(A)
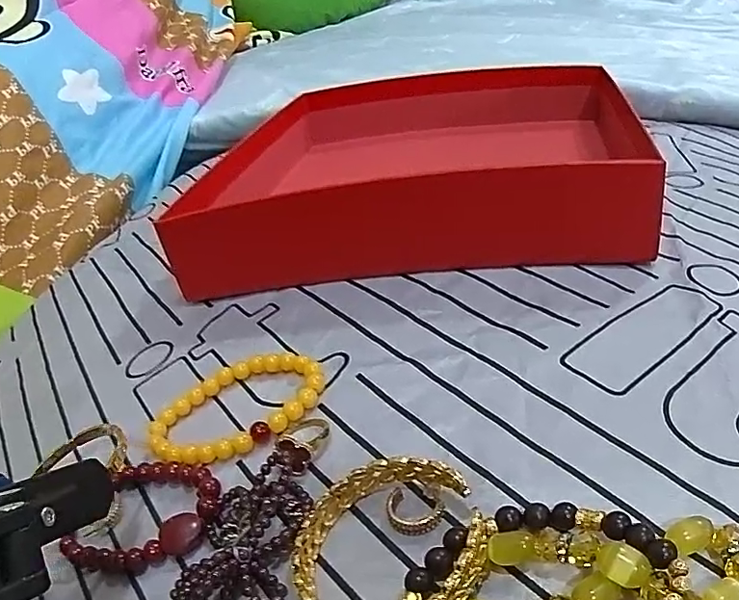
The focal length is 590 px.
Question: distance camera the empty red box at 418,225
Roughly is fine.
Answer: 267 mm.

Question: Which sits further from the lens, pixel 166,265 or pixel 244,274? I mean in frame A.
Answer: Pixel 166,265.

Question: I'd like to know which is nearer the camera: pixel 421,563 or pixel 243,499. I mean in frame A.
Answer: Pixel 421,563.

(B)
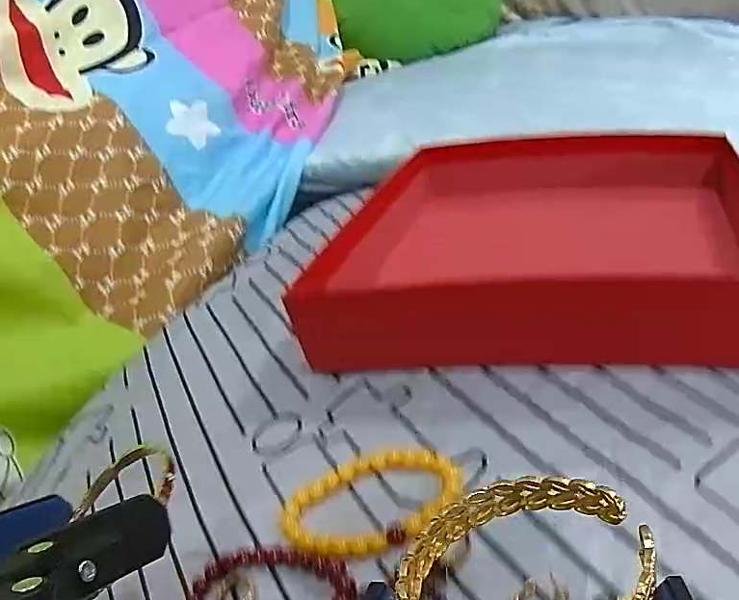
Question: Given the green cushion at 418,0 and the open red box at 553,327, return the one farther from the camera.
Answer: The green cushion.

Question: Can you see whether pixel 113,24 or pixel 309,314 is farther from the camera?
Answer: Pixel 113,24.

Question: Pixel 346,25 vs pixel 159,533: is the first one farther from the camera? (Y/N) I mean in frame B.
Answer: Y.

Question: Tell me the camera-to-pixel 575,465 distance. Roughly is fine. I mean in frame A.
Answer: 169 mm.

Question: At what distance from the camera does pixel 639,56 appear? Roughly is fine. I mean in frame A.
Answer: 509 mm.

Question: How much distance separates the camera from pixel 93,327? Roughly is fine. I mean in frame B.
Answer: 457 mm.

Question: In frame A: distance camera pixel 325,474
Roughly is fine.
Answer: 193 mm.

